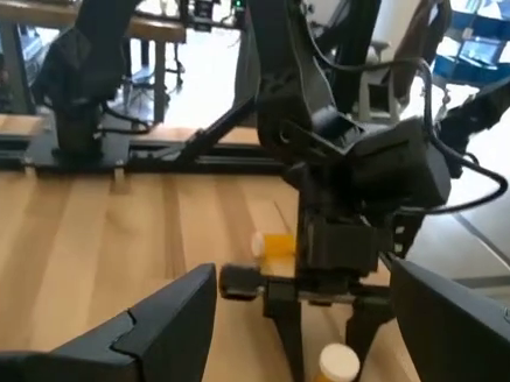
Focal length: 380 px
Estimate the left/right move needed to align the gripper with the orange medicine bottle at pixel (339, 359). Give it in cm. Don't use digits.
Right four centimetres.
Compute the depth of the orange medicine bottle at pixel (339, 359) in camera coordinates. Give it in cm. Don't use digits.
Twenty-six centimetres.
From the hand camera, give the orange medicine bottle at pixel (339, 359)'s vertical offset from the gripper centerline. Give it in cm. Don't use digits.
Down thirteen centimetres.
